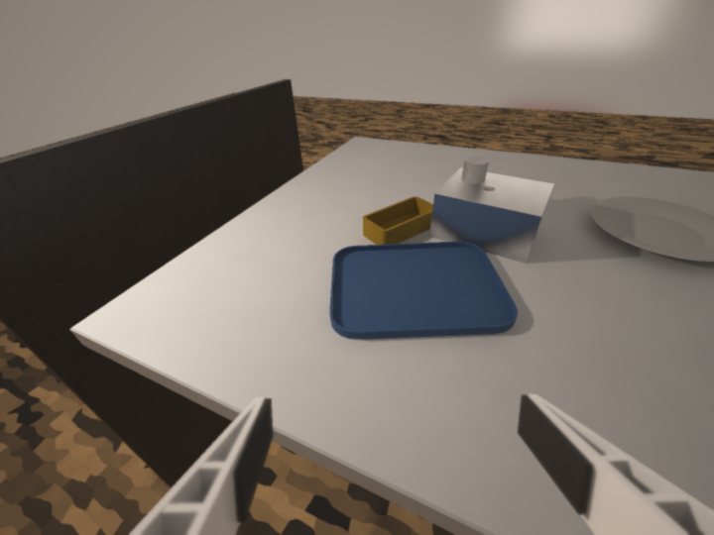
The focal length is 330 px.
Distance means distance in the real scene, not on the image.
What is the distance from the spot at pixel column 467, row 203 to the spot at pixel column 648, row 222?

0.288m.

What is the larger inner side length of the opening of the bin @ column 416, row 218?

0.099m.

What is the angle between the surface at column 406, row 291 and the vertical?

90°.

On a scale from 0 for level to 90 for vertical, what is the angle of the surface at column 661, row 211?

19°.

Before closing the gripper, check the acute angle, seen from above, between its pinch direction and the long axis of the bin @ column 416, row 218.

35°.

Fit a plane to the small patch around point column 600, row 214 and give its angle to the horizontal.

11°.

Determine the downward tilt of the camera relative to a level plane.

38°.

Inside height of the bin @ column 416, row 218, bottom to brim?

0.025m.

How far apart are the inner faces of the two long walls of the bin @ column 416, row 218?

0.045m.

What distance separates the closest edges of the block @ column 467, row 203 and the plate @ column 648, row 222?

0.069m.

